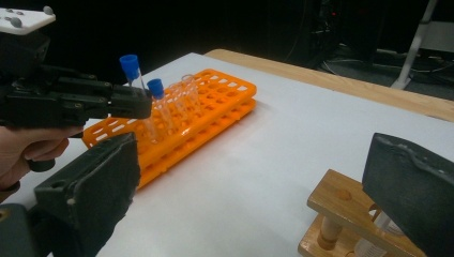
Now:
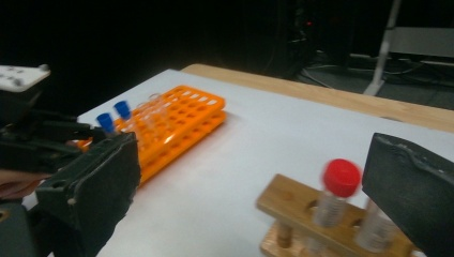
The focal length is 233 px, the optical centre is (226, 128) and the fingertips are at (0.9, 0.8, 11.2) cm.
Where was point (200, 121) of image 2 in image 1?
[230, 107]
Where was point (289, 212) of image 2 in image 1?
[348, 213]
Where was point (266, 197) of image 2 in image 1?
[319, 194]
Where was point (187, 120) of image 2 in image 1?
[216, 105]
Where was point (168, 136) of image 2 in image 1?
[196, 121]
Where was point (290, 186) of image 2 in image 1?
[346, 184]
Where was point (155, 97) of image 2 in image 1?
[187, 79]
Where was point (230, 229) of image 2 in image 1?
[264, 225]
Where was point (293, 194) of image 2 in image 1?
[351, 193]
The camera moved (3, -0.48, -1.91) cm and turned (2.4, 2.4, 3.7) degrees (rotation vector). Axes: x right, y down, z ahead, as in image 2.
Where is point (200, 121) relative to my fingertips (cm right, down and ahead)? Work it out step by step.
Match in image 1: (230, 107)
Lens distortion: small
With the camera's turn undone = (230, 107) rotated by (-2.4, -2.4, -3.7) degrees = (219, 117)
Parallax in x = 219 - 200 = 19 px
Pixels from centre = 219 - 226 = -7 px
Depth = (focal length × move right - pixels from centre × move ahead) / parallax = (233 × 3 - (-7) × (-1.91)) / 19 = (699 - 13.37) / 19 = 685.63 / 19 = 36.1 cm
Right of the camera = (x - centre x) × depth / focal length = (200 - 226) × 36.1 / 233 = -4.0 cm
Down from the camera = (y - centre y) × depth / focal length = (121 - 128) × 36.1 / 233 = -1.1 cm
From the fingertips = (right, down, depth) - fingertips = (-4.0, -1.1, 36.1) - (0.9, 0.8, 11.2) = (-4.9, -1.9, 24.9) cm
Between the fingers? no
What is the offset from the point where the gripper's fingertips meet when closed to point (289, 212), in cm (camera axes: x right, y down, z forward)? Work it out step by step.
Match in image 1: (348, 213)
Lens distortion: small
With the camera's turn undone = (348, 213) rotated by (-2.4, -2.4, -3.7) degrees = (343, 215)
Parallax in x = 343 - 289 = 54 px
Pixels from centre = 343 - 226 = 117 px
Depth = (focal length × move right - pixels from centre × move ahead) / parallax = (233 × 3 - 117 × (-1.91)) / 54 = (699 - (-223.47)) / 54 = 922.47 / 54 = 17.1 cm
Right of the camera = (x - centre x) × depth / focal length = (289 - 226) × 17.1 / 233 = 4.6 cm
Down from the camera = (y - centre y) × depth / focal length = (212 - 128) × 17.1 / 233 = 6.2 cm
From the fingertips = (right, down, depth) - fingertips = (4.6, 6.2, 17.1) - (0.9, 0.8, 11.2) = (3.7, 5.4, 5.9) cm
Between the fingers? no
